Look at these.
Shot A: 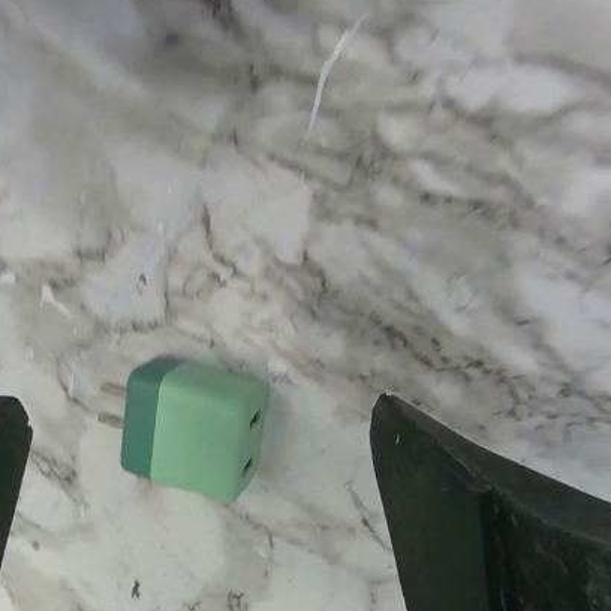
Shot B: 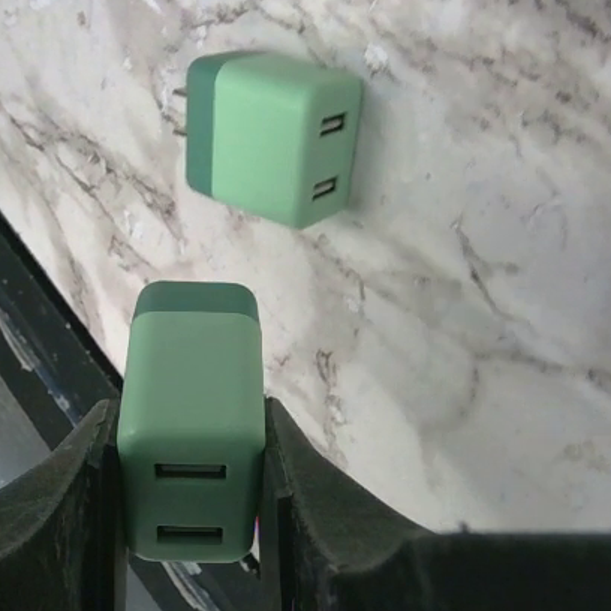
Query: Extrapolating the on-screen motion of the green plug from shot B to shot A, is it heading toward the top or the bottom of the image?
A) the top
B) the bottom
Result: B
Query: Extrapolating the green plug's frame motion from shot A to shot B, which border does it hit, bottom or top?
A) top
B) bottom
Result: A
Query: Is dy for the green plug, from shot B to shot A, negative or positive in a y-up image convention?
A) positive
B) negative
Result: B
